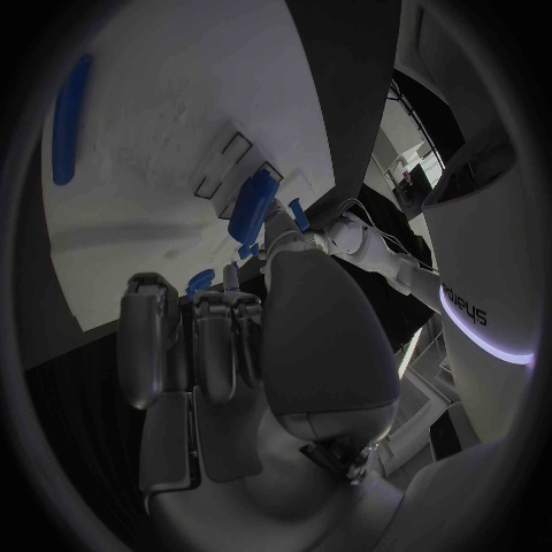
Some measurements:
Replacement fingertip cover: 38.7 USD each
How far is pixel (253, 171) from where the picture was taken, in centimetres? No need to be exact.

12 cm

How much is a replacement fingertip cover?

38.7 USD

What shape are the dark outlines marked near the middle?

Rectangular

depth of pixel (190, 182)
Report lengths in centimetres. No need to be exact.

11 cm

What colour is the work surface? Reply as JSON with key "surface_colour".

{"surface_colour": "white"}

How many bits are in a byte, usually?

Eight bits

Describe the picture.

A dim fisheye view shows a grey robotic hand near a pale work surface with several blue objects, with part of a white robot on the right.

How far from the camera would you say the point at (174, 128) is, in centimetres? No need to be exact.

7 cm

